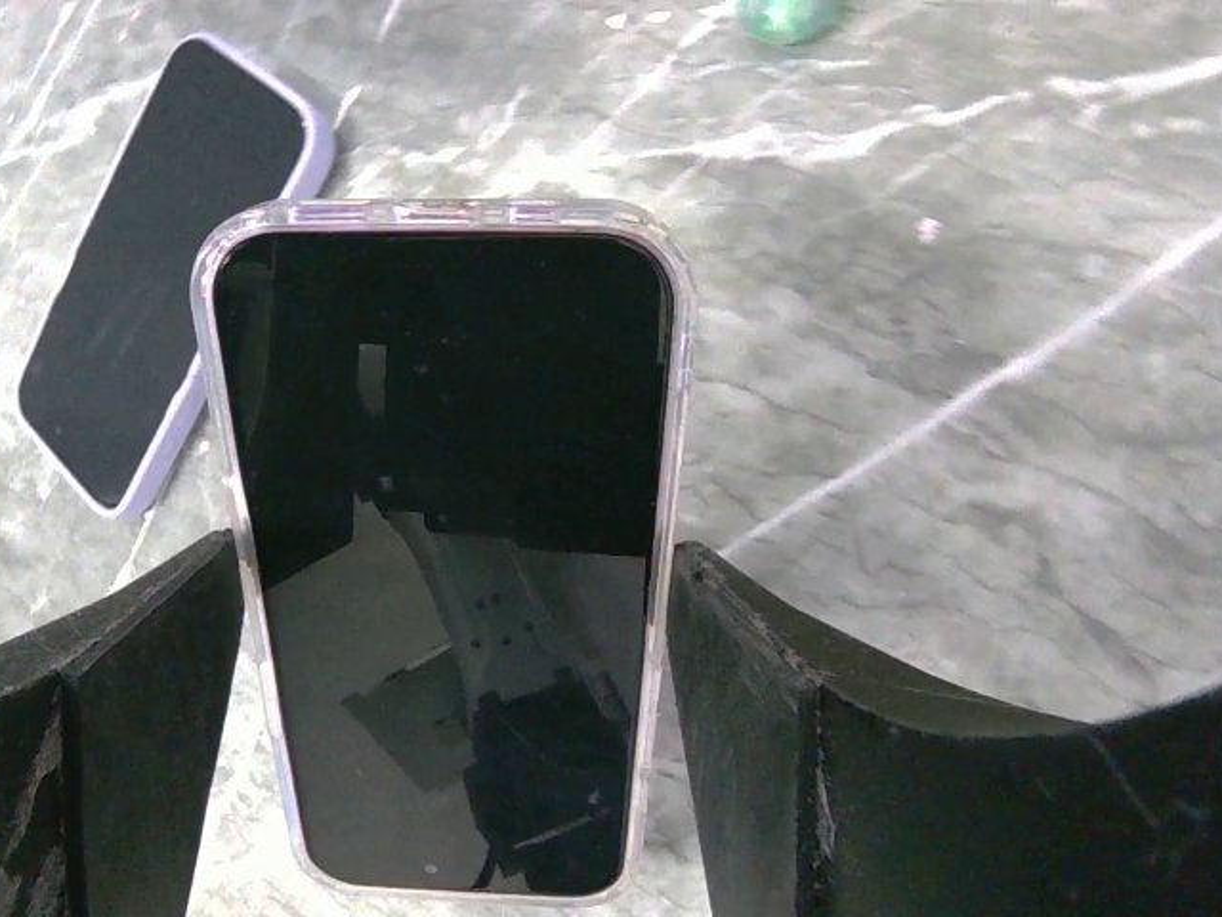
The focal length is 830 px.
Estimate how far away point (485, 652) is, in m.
0.150
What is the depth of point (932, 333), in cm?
17.5
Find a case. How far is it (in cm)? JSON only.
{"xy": [602, 218], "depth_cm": 11.6}
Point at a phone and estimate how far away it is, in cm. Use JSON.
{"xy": [230, 142], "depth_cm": 25.4}
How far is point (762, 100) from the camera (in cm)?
19.2
